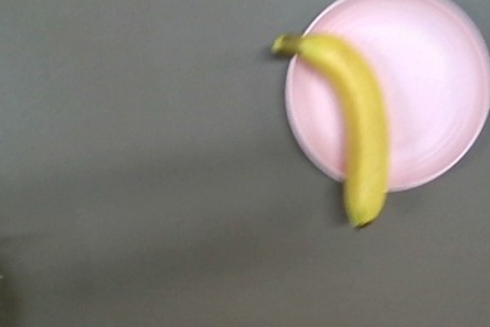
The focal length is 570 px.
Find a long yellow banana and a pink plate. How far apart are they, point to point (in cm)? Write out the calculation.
Long yellow banana: at (331, 55), depth ~ 53.4 cm
Pink plate: at (425, 53), depth ~ 56.3 cm
Offset in the image plane ~ 9.5 cm
Depth offset = 56.3 - 53.4 = 2.9 cm
Total distance = sqrt(offset in the image plane**2 + depth offset**2) = sqrt(9.5**2 + 2.9**2) = 9.9 cm
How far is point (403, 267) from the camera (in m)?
0.605
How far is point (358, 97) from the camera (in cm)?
53.6
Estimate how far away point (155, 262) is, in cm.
61.4
